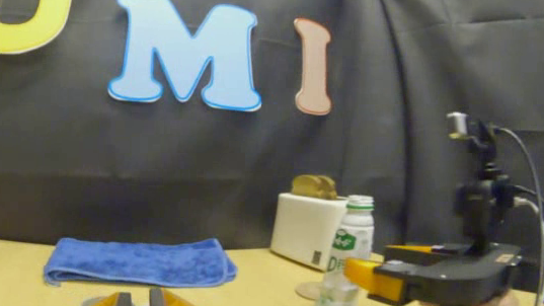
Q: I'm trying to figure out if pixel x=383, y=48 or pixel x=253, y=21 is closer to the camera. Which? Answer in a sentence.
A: It's pixel x=253, y=21.
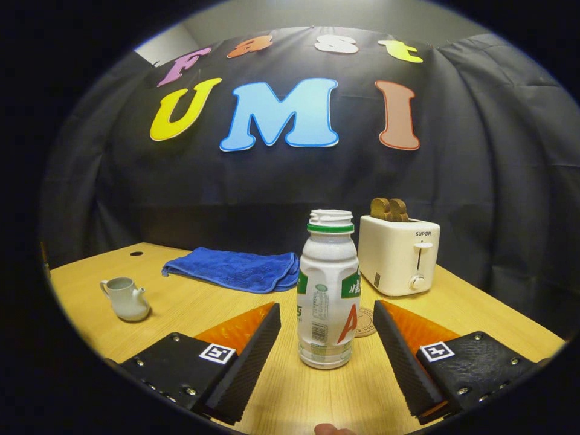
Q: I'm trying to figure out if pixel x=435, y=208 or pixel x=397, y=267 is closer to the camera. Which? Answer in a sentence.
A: It's pixel x=397, y=267.
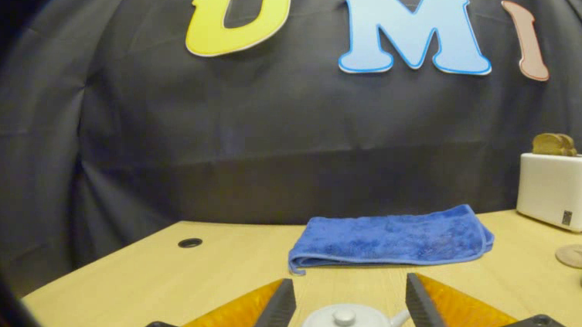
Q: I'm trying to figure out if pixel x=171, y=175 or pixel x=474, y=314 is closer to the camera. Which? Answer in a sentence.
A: It's pixel x=474, y=314.
